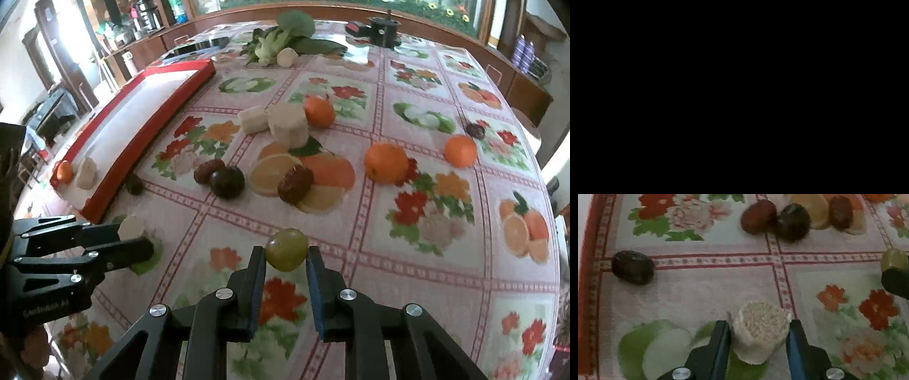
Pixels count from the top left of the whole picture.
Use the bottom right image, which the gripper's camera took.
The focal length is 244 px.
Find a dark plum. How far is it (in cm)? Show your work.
Position in the image: (792, 221)
Opposite edges: (786, 241), (800, 204)
Size in pixels = sqrt((800 - 786)**2 + (241 - 204)**2) = 40 px
True size ~ 2.8 cm
Distance = focal length * true size / size in pixels = 244 * 2.8 / 40 = 17.1 cm
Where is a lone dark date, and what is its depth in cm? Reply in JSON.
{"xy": [633, 267], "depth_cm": 12.5}
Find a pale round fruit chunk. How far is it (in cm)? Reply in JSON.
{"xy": [759, 334], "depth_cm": 10.5}
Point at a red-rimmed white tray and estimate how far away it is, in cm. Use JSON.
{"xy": [595, 213], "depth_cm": 12.3}
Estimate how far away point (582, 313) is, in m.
0.09
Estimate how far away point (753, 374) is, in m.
0.13
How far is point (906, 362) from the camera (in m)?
0.15
